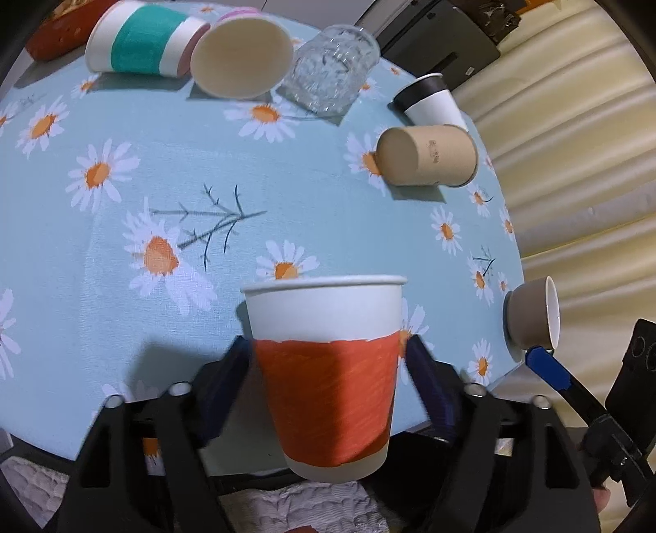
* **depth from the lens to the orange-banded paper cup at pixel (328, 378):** 8 cm
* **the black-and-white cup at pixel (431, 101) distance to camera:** 22 cm
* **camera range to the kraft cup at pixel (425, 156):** 17 cm
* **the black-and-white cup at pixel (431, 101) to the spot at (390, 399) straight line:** 29 cm
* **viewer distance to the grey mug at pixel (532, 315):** 23 cm
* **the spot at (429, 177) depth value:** 19 cm
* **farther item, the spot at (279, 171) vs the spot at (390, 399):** the spot at (279, 171)
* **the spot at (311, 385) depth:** 8 cm
